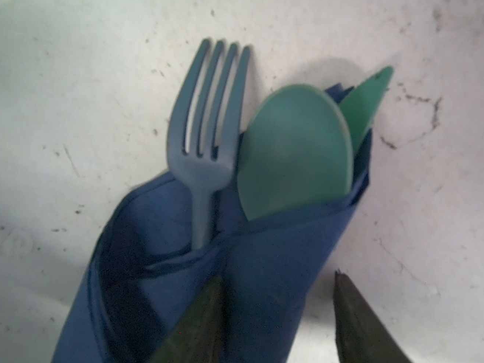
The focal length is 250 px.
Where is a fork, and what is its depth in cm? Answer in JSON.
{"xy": [202, 166], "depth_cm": 8.0}
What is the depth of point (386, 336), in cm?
6.4
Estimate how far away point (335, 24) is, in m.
0.083
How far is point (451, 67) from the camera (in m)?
0.082
